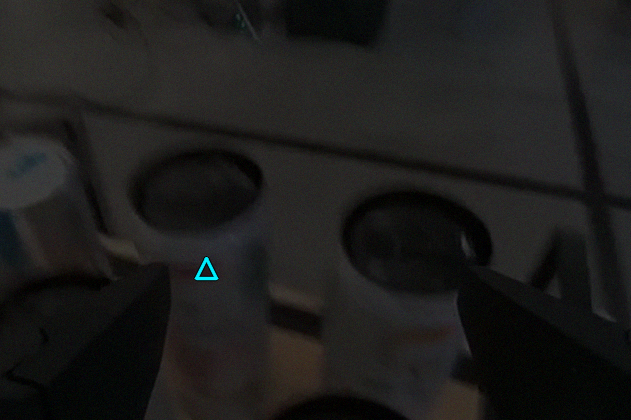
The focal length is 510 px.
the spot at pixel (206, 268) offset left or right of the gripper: 1.4 inches to the left
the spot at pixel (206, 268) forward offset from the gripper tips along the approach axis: 3.1 inches
